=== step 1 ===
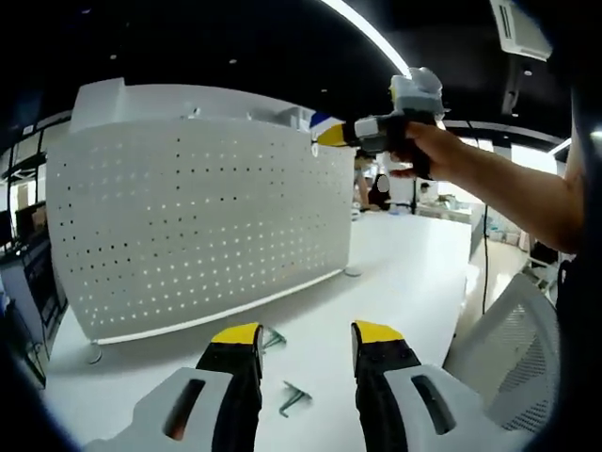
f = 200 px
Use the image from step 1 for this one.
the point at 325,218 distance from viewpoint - 50.1 cm
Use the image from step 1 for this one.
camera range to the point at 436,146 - 18.1 cm
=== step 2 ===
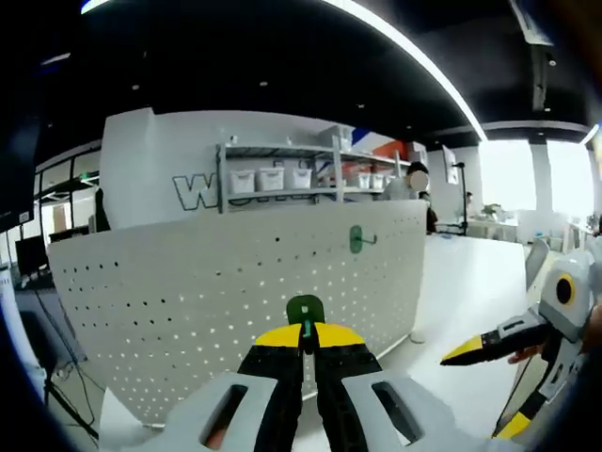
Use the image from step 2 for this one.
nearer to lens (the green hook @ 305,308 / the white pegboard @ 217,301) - the green hook
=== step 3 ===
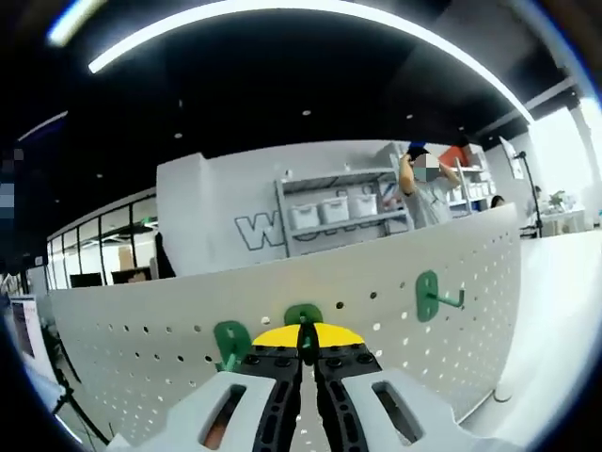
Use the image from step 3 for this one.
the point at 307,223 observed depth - 209.1 cm
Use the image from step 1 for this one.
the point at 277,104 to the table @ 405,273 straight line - 335.3 cm
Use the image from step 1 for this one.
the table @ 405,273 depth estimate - 55.5 cm
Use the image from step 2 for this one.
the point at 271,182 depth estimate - 218.2 cm
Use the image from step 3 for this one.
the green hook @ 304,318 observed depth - 12.1 cm
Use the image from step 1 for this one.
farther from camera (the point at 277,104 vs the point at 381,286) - the point at 277,104
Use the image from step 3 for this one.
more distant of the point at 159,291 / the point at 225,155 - the point at 225,155
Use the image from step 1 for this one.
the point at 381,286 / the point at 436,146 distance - 39.8 cm
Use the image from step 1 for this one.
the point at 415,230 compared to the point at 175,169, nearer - the point at 175,169
